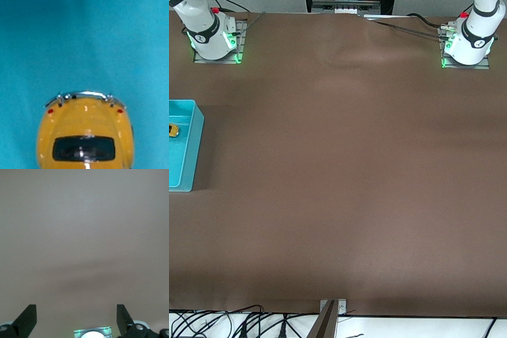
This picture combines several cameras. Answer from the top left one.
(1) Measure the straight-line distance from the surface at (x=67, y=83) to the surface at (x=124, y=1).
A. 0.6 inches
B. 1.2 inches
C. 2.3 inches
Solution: C
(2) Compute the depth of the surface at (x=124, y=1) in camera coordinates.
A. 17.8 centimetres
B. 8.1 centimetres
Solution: A
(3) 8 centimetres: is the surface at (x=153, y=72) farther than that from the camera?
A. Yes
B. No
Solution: A
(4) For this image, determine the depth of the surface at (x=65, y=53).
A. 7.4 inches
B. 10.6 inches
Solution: A
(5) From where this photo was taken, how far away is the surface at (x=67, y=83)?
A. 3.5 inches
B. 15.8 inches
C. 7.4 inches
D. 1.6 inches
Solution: C
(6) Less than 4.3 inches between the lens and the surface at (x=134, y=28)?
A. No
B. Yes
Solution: A
